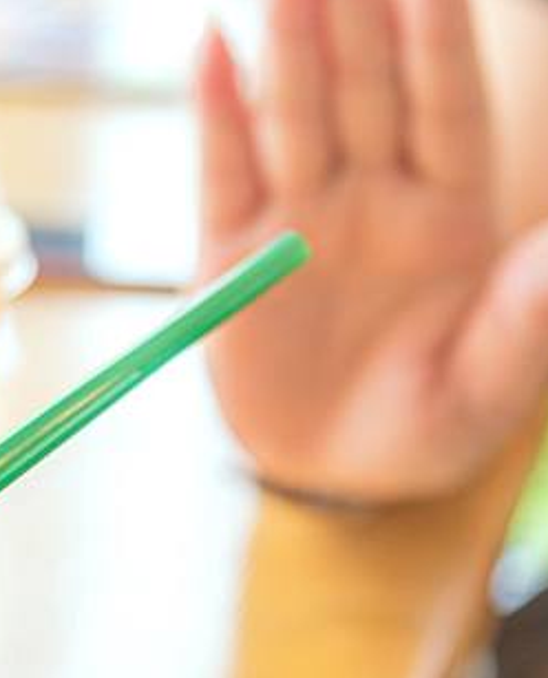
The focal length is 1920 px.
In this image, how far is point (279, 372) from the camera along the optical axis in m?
0.78

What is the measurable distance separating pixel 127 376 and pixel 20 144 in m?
0.83

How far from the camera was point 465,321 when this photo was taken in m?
0.82

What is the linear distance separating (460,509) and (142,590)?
0.17 meters

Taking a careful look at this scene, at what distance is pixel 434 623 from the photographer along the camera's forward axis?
2.26 ft

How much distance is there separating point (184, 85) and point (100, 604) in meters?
0.85

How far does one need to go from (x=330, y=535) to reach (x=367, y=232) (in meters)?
0.14

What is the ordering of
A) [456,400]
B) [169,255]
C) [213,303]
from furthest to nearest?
[169,255] → [456,400] → [213,303]

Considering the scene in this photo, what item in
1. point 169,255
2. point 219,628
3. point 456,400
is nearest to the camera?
point 219,628

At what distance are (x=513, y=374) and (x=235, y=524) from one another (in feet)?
0.41

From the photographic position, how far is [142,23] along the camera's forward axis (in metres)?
1.71

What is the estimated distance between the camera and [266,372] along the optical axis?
0.78 meters

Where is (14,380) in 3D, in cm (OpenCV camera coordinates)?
(-11, 2, 84)

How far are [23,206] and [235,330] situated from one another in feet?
1.19

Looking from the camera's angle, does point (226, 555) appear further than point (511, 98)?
No

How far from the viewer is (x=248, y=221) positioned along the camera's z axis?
0.79 m

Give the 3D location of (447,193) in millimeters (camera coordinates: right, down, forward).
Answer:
(75, -63, 828)

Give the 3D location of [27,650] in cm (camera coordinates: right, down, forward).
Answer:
(-8, 10, 63)

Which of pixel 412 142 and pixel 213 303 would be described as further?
pixel 412 142

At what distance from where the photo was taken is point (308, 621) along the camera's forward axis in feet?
2.21

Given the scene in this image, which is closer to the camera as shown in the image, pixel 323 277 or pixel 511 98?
pixel 323 277

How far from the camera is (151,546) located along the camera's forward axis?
0.72 meters

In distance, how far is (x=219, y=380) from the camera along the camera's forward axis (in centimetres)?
78
